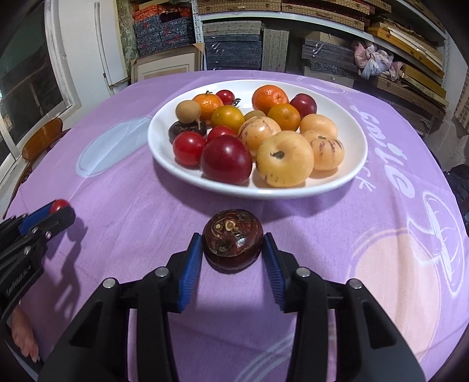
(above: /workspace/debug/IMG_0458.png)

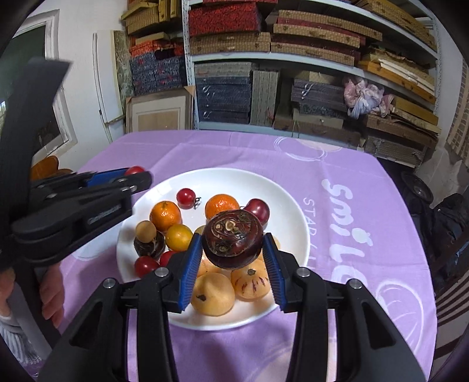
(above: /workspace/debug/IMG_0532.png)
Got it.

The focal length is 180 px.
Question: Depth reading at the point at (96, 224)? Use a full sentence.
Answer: Measured from the camera, the point at (96, 224) is 2.8 inches away.

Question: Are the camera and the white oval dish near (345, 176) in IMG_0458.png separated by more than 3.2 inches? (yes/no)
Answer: Yes.

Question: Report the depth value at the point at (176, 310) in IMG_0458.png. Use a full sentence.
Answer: The range from the camera to the point at (176, 310) in IMG_0458.png is 2.4 inches.

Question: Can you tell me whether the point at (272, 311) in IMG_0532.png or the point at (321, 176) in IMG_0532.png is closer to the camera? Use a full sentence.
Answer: Of the point at (272, 311) in IMG_0532.png and the point at (321, 176) in IMG_0532.png, the camera is closer to the point at (272, 311) in IMG_0532.png.

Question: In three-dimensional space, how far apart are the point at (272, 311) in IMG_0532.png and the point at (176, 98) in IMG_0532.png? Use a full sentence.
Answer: The estimated distance from the point at (176, 98) in IMG_0532.png to the point at (272, 311) in IMG_0532.png is 50.8 inches.

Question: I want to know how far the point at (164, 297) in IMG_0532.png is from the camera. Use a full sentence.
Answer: The depth of the point at (164, 297) in IMG_0532.png is 2.4 inches.

